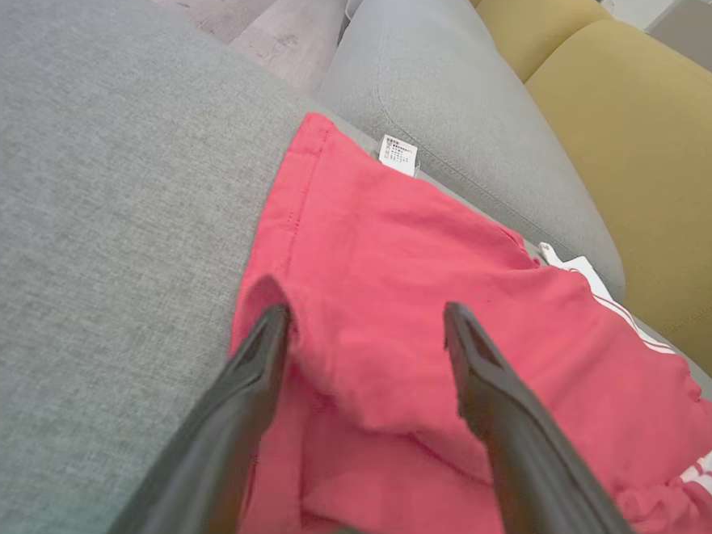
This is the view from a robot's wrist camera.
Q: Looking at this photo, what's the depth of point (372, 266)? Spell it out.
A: Nineteen centimetres.
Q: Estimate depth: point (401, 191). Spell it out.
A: Twenty-four centimetres.
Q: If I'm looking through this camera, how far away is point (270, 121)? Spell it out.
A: Twenty-three centimetres.
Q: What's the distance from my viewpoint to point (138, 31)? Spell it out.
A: Twenty-two centimetres.
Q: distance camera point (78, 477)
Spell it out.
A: Nine centimetres.
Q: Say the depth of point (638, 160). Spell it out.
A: Eighty-two centimetres.
